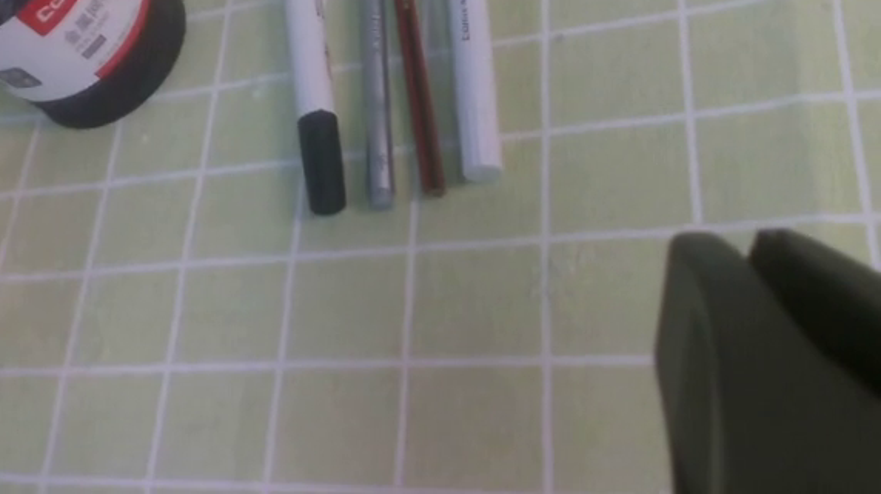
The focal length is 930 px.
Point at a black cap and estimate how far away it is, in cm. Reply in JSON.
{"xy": [318, 125], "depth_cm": 35.4}
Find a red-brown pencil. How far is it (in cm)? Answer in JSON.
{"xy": [407, 16], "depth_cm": 37.1}
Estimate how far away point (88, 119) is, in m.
0.407
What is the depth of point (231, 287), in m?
0.355
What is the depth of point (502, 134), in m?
0.336
